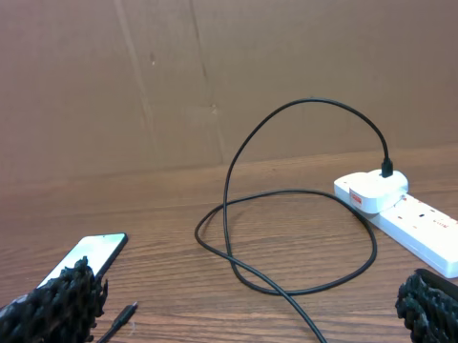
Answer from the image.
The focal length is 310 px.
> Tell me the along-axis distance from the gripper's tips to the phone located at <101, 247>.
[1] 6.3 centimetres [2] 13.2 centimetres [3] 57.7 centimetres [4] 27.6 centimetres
4
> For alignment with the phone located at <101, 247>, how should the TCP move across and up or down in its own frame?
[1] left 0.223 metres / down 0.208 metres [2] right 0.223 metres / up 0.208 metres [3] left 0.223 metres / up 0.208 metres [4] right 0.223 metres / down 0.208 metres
1
